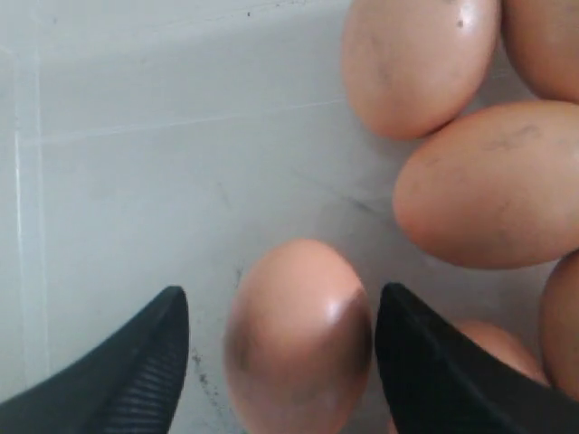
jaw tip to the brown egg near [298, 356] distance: 1.4 cm
